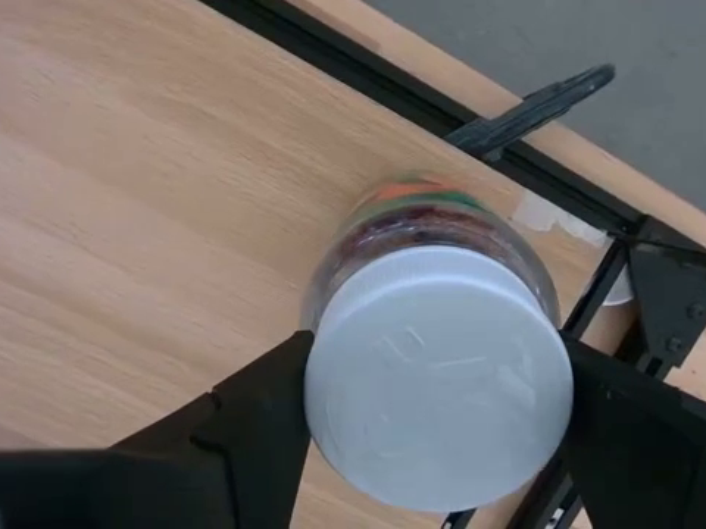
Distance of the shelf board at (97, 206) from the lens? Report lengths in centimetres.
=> 20.5 centimetres
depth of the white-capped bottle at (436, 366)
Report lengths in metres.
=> 0.085 metres
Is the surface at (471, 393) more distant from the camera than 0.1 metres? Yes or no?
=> No
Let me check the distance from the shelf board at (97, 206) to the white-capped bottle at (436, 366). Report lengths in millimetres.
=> 175 millimetres
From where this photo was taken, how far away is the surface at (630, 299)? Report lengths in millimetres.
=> 238 millimetres
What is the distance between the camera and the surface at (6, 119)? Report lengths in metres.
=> 0.198 metres
